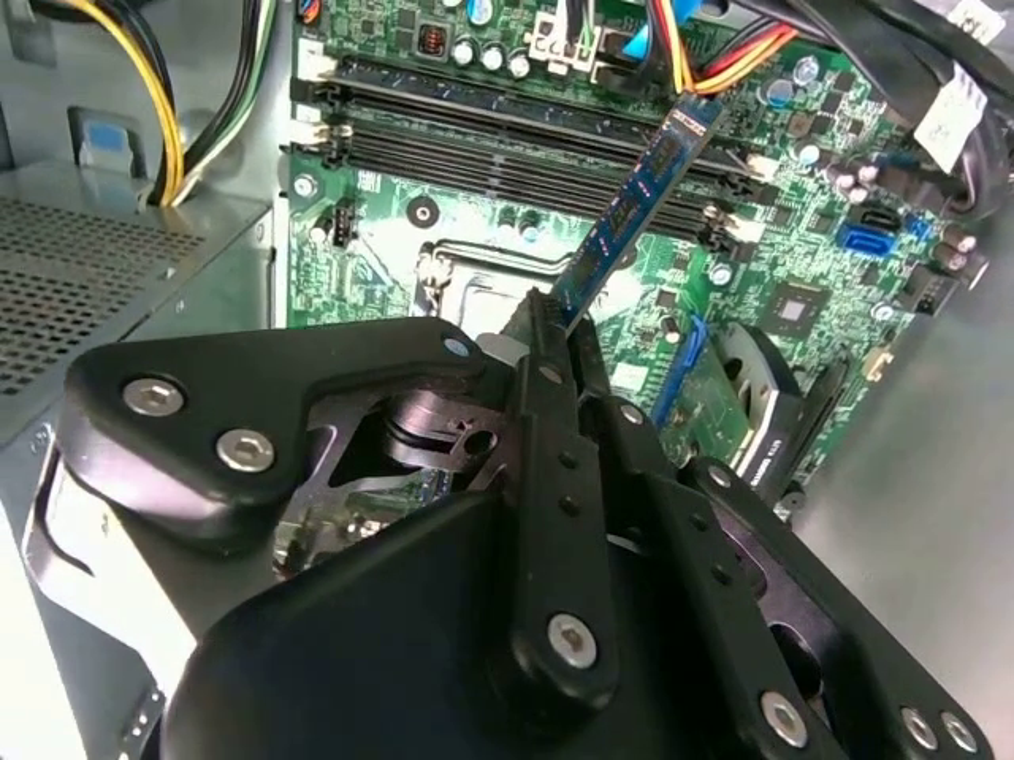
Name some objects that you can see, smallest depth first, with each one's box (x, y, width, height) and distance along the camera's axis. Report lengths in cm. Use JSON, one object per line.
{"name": "black cable bundle", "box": [738, 0, 276, 220], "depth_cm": 13.5}
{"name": "black cable bundle", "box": [697, 16, 81, 55], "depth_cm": 15.6}
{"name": "yellow cable", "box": [696, 33, 99, 62], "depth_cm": 16.2}
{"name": "black cable bundle", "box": [635, 0, 37, 84], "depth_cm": 16.7}
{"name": "perforated metal drive cage", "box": [0, 165, 250, 280], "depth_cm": 17.9}
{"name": "yellow cable", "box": [63, 0, 121, 207], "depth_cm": 19.8}
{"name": "black cable bundle", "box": [184, 0, 77, 174], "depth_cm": 20.0}
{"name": "green expansion card", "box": [288, 0, 696, 502], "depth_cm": 21.8}

